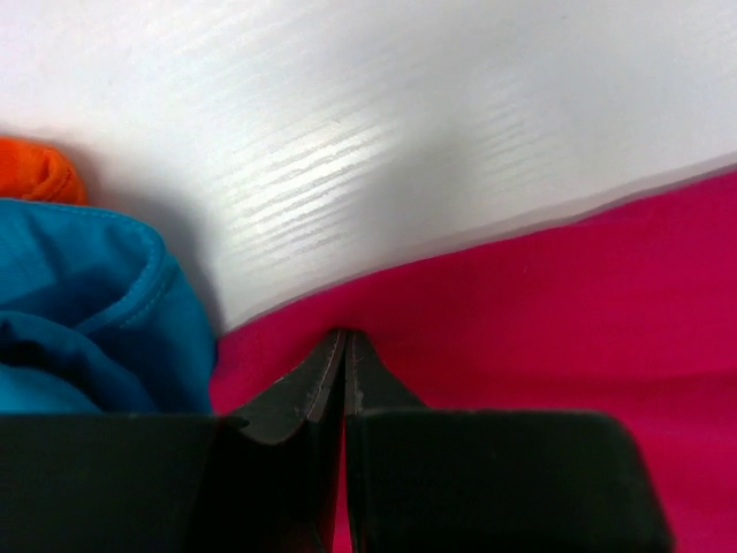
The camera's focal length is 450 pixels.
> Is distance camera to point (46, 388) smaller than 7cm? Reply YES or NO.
NO
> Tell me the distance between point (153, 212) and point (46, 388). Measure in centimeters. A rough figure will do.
Somewhere around 6cm.
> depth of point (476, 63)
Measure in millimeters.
119mm, roughly.
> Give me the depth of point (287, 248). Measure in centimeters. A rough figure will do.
Approximately 14cm.
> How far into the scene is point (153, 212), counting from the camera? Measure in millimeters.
143mm or so.
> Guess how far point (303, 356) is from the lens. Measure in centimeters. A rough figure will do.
It's 14cm away.
